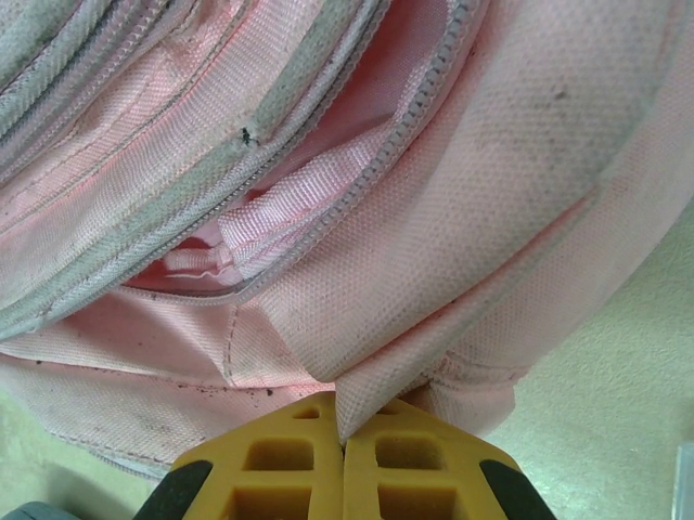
### So how far is the point at (402, 315) from the zip teeth at (422, 93) (inches)?
1.6 inches

### Measure the straight-line distance from the point at (403, 378) to the point at (487, 293). (Unit: inches)
0.9 inches

### Next, the distance between the point at (646, 296) and the point at (238, 241). (Unit: inches)
4.4 inches

### Say how far the point at (428, 345) is from the point at (268, 120). (Unit: inches)
2.3 inches

